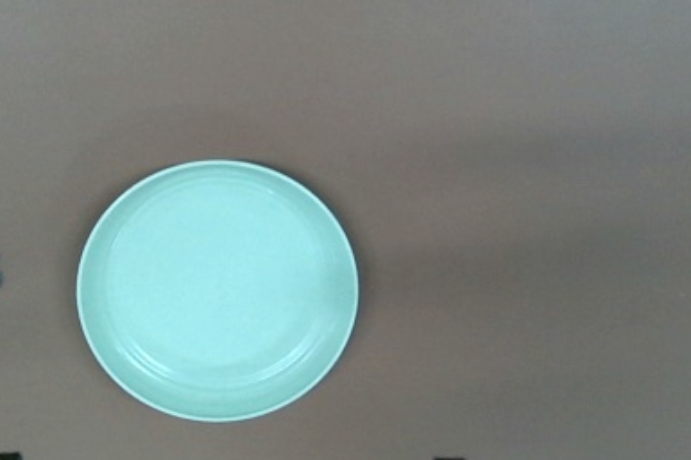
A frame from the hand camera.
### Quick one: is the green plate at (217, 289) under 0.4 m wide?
Yep.

